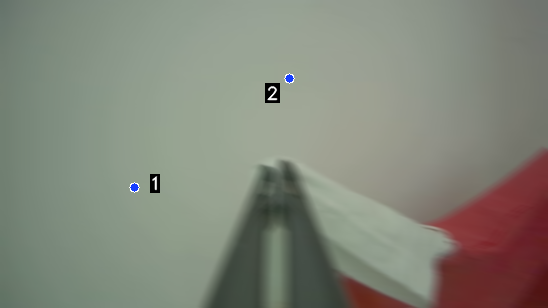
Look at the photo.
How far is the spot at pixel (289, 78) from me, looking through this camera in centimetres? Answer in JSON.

{"value_cm": 31.7}

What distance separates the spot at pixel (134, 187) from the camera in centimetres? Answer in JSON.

{"value_cm": 28.7}

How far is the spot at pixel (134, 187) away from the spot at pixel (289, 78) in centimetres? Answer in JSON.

{"value_cm": 27.4}

